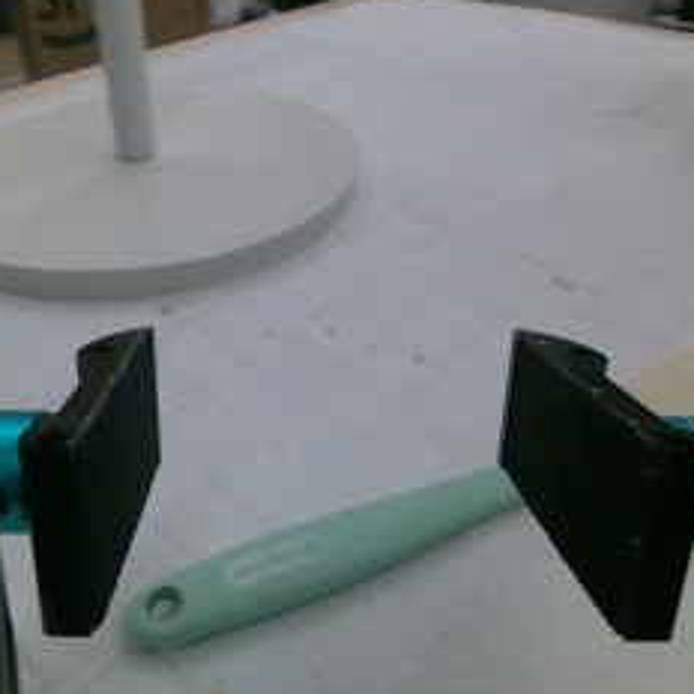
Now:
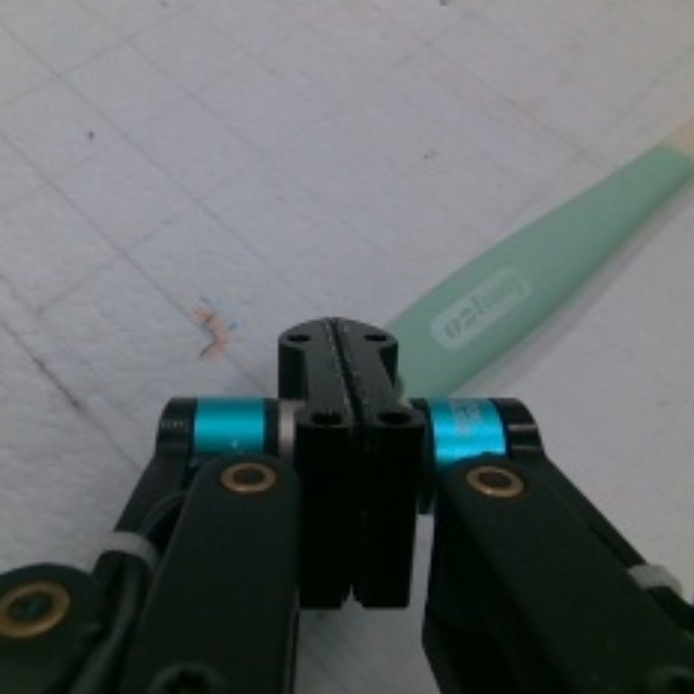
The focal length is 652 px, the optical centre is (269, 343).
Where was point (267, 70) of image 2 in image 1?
[270, 442]
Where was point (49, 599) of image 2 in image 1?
on the gripper
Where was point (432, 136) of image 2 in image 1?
[418, 488]
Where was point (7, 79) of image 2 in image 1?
hidden
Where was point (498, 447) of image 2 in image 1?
on the gripper
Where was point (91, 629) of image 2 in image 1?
on the gripper
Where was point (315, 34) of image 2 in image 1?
[310, 404]
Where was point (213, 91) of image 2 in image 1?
[224, 467]
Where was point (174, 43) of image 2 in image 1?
[192, 427]
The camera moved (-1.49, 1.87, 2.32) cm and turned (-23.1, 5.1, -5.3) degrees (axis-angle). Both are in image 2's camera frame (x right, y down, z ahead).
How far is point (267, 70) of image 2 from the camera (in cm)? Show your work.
Same point in image 1: (270, 442)
Lens distortion: small
With the camera's turn undone = (270, 442) rotated by (23.1, -5.1, 5.3) degrees = (214, 172)
Shift in y = 172 − 70 = 102 px
Pixels from centre = 172 − 343 = -171 px
Depth = (focal length × move down − pixels from centre × move ahead) ÷ shift = (652 × 1.87 − (-171) × 2.32) ÷ 102 = (1219.24 − (-396.72)) ÷ 102 = 1615.96 ÷ 102 = 15.8 cm
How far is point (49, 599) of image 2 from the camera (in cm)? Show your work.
Same point in image 1: it moves with the camera, so can't triangulate
Depth ≈ 5.7 cm
